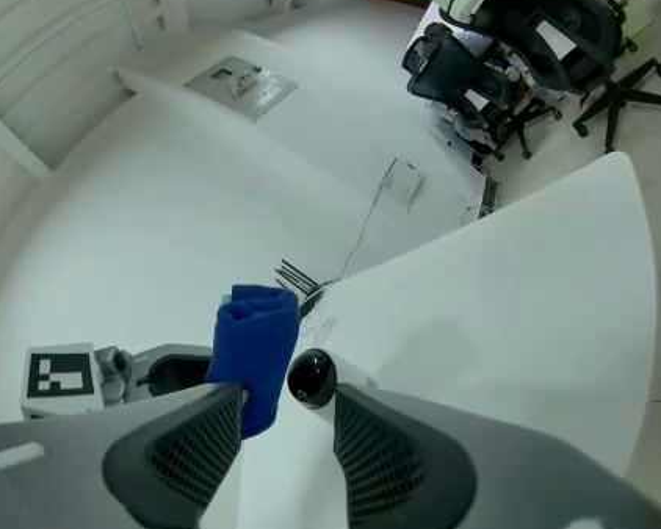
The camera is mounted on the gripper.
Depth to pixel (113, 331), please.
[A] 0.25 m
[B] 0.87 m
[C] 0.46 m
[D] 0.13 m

B

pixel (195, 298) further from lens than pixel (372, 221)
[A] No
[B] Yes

A

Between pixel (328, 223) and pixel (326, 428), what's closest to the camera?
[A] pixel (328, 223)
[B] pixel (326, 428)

B

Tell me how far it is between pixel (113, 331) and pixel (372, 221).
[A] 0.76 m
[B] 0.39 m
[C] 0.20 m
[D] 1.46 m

D

